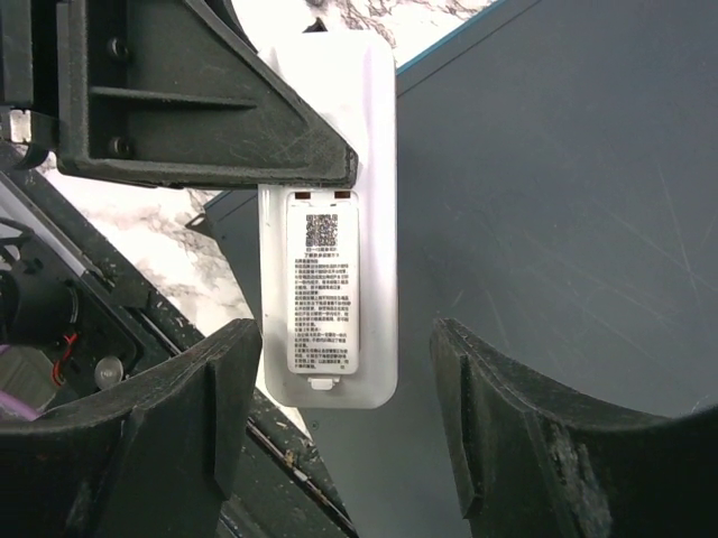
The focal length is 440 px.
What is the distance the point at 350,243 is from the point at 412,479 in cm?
18.6

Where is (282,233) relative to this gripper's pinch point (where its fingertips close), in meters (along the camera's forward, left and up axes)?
(0.001, 0.021, 0.032)

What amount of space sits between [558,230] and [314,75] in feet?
0.628

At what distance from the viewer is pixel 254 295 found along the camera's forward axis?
1.048 feet

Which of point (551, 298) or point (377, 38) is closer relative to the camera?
point (377, 38)

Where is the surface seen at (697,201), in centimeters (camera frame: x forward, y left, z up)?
(25.3, -19.5, 4.1)

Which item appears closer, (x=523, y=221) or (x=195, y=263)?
(x=523, y=221)

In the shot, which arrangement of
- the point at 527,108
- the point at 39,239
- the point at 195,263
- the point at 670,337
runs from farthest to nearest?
the point at 39,239
the point at 195,263
the point at 527,108
the point at 670,337

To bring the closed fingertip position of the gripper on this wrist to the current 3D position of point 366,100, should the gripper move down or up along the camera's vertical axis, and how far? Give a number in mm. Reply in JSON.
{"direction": "up", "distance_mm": 75}

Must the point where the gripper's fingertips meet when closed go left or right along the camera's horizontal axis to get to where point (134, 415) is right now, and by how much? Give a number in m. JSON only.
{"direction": "left", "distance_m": 0.031}

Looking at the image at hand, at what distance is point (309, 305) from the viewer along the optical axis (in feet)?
0.481

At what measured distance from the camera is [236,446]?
0.407 ft

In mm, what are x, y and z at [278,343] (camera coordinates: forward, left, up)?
(154, 29, -25)

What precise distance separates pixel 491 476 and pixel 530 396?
0.061ft

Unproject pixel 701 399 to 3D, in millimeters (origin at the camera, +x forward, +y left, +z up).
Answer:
(234, -183, -69)

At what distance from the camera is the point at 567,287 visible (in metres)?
0.264

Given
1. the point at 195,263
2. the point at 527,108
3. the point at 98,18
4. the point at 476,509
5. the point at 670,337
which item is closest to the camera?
the point at 476,509

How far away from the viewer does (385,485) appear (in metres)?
0.270

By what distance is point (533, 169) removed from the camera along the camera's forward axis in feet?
0.928

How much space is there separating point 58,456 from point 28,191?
543 mm

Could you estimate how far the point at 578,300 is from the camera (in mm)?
261

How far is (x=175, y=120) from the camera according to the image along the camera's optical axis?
0.140 m

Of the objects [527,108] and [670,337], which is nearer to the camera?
[670,337]

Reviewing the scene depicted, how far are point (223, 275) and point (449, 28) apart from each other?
0.282m

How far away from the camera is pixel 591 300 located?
0.849 feet

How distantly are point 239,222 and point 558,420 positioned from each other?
0.303 meters

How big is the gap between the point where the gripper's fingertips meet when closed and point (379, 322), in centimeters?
1.2
